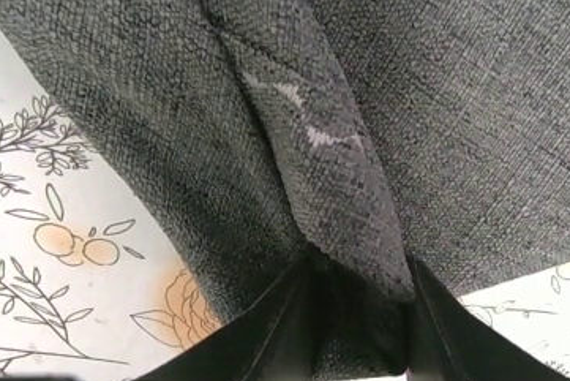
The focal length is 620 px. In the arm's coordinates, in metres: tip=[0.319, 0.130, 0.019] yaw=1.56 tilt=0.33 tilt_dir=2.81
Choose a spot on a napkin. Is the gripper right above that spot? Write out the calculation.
Napkin: pixel (490, 15)
Going straight down, the gripper lands at: (357, 275)
Gap right in the image ≈ 0.026 m
Gap up in the image ≈ 0.061 m
Image right, in the arm's axes = (cos(yaw), sin(yaw)) = (cos(1.56), sin(1.56)) = (0.011, 1.000)
Image up, in the arm's axes = (-sin(yaw), cos(yaw)) = (-1.000, 0.011)
Move = gap right × image right + gap up × image up = 0.026 × (0.011, 1.000) + 0.061 × (-1.000, 0.011) = (-0.061, 0.027) m
New position = tip + move = (0.319, 0.130) + (-0.061, 0.027) = (0.258, 0.157) m
Length of the move = √((-0.061)² + 0.027²) = 0.067 m
Lined up (within 0.02 m)? 0.067 ≥ 0.02, so no
